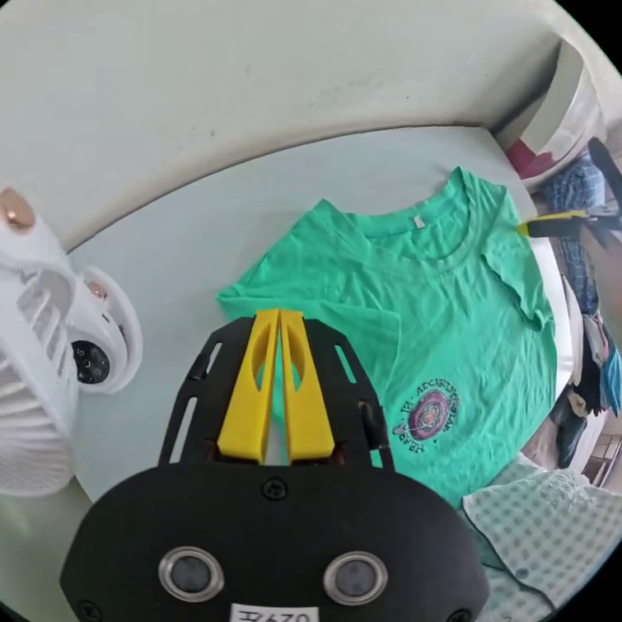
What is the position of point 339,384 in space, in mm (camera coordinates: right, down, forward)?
(11, 26, 82)

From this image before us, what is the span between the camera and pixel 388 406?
0.776ft

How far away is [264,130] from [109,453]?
0.446 m

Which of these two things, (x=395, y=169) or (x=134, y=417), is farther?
(x=395, y=169)

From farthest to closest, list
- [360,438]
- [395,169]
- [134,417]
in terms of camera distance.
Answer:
[395,169], [134,417], [360,438]

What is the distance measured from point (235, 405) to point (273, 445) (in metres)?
0.183

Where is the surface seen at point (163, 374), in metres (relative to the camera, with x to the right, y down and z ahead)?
(-0.153, 0.067, 0.207)

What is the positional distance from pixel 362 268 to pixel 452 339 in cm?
14.4

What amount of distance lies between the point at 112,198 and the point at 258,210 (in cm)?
19.5

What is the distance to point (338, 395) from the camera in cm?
7.8

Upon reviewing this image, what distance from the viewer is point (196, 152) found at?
0.215 m

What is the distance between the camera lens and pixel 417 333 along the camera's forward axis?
0.250 meters

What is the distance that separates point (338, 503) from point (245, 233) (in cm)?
23.9

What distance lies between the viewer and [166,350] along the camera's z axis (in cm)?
20.9

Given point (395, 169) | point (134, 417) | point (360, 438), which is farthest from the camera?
point (395, 169)

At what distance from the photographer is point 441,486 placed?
0.794ft

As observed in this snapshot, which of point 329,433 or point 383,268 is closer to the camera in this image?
point 329,433

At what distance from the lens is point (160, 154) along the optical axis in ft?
0.639

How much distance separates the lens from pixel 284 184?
0.799ft

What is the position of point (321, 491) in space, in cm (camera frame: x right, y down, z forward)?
(0.4, 4.3, 4.6)

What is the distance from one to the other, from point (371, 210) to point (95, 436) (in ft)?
1.452

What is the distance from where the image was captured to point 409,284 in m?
0.253

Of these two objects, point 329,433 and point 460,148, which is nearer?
point 329,433
